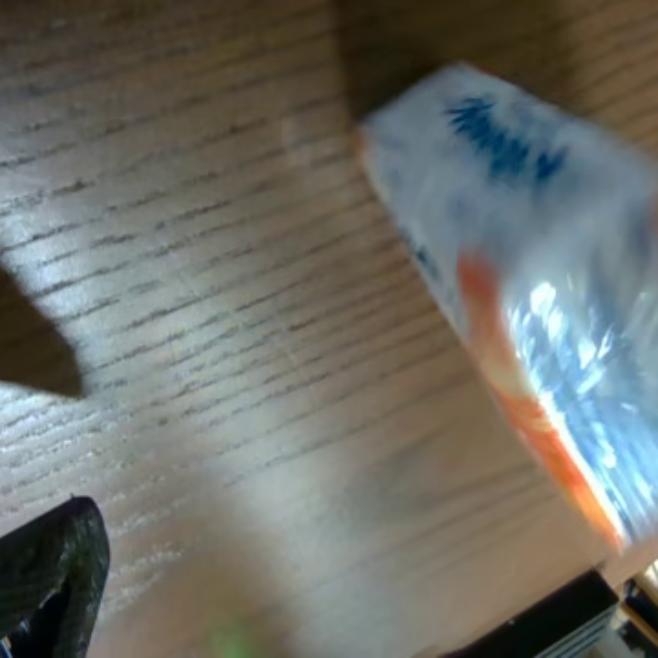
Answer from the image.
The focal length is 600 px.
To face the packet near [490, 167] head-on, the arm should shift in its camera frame up.
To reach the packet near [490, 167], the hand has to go right.
